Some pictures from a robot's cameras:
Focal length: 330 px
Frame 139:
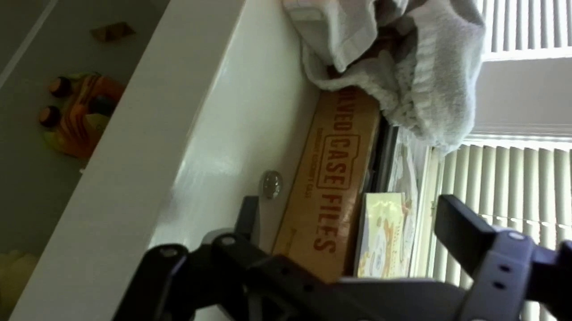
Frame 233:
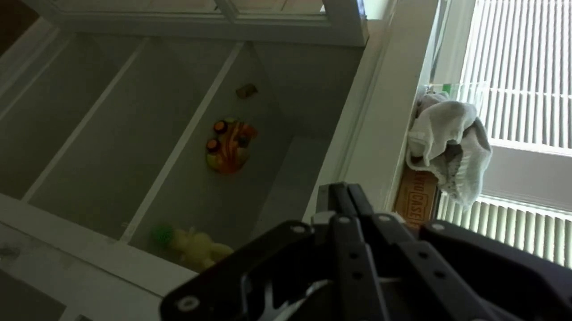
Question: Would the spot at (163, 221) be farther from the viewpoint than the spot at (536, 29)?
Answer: no

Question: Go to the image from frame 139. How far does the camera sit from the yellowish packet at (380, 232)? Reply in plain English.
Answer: The photo places the yellowish packet at (380, 232) at a depth of 24.0 cm.

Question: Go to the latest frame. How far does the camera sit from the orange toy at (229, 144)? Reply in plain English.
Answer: The depth of the orange toy at (229, 144) is 68.0 cm.

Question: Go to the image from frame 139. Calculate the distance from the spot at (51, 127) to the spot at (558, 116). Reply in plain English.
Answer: In the real scene, the spot at (51, 127) and the spot at (558, 116) are separated by 73.9 cm, point to point.

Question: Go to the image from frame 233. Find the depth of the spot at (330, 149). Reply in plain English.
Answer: Looking through the camera, the spot at (330, 149) is about 49.9 cm away.

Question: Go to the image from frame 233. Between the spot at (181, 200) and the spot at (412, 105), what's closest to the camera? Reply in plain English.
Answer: Of the two, the spot at (181, 200) and the spot at (412, 105), the one nearest the camera is the spot at (412, 105).

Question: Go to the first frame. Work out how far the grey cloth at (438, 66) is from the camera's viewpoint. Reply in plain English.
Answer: The distance between the camera and the grey cloth at (438, 66) comes out to 24.7 cm.

